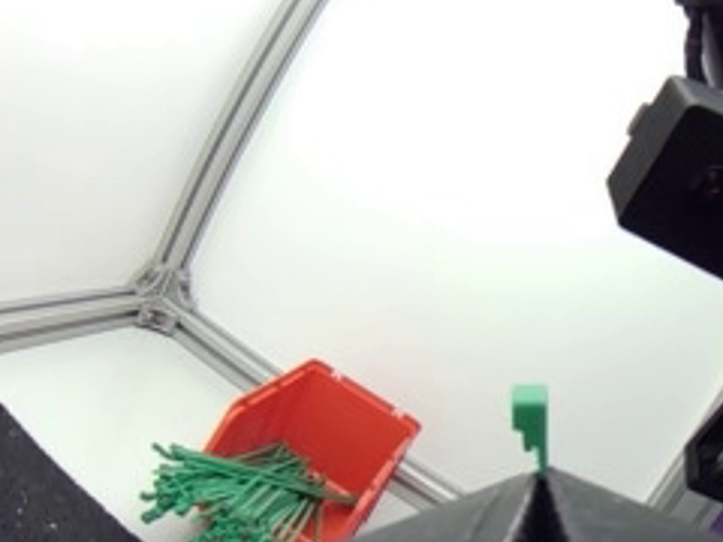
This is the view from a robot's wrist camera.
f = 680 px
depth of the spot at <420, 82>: 81.4 cm.
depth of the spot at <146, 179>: 83.0 cm.
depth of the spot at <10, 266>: 68.7 cm.
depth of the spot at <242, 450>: 64.2 cm.
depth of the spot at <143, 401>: 73.3 cm.
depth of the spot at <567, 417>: 76.9 cm.
